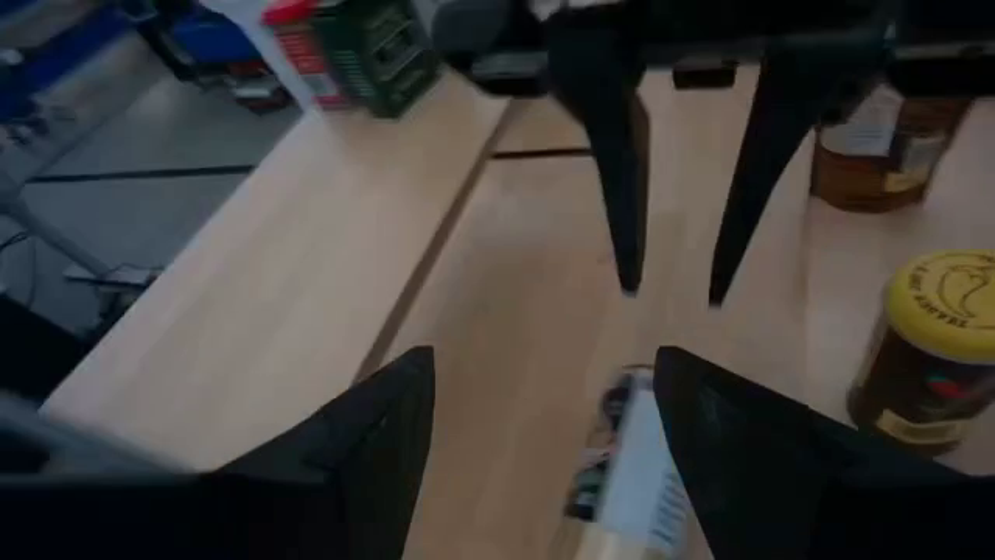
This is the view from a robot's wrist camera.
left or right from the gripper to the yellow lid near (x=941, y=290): Right
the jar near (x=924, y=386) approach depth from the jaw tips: 8.7 cm
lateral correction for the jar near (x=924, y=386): Right
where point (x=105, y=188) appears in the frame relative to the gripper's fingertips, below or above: Above
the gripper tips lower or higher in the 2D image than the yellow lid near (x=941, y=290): Lower
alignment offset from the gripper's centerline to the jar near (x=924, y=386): 16.8 cm right / 5.7 cm down
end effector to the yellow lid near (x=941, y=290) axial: 8.6 cm
